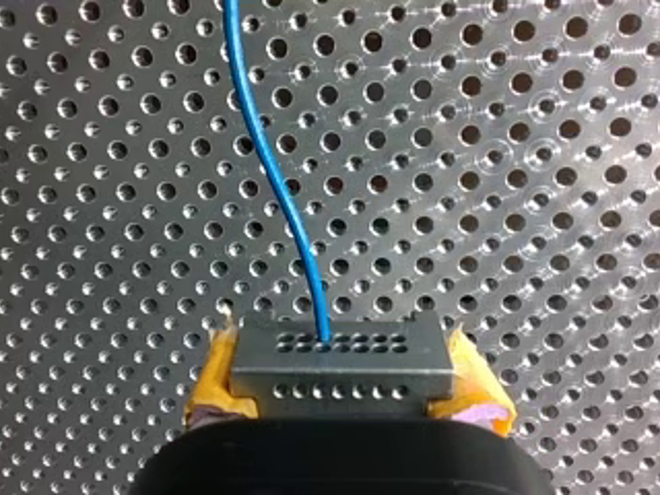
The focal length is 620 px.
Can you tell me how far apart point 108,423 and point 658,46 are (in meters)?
0.328

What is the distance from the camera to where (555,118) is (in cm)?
26.1

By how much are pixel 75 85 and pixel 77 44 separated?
1.8 cm

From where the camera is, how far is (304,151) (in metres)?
0.279

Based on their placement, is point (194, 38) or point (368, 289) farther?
point (368, 289)

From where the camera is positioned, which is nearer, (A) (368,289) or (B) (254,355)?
(B) (254,355)

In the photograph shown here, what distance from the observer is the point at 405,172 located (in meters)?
0.277

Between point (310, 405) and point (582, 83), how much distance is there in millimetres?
200

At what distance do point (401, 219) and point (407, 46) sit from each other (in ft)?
0.245

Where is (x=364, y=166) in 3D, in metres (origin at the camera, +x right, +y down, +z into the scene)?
(0.015, -0.036, 0.278)

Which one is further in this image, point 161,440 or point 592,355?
point 161,440

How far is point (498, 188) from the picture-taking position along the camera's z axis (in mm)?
274

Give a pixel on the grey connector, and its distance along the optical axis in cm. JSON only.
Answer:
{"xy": [341, 351], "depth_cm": 12.1}

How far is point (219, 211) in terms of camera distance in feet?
0.967

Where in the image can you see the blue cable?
(277, 166)

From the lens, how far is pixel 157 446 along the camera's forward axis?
1.156ft

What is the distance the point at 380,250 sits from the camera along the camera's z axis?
29.1 cm

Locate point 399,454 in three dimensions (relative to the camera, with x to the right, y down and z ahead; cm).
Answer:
(0.9, 2.6, 7.8)

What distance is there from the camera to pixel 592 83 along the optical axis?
25.4cm
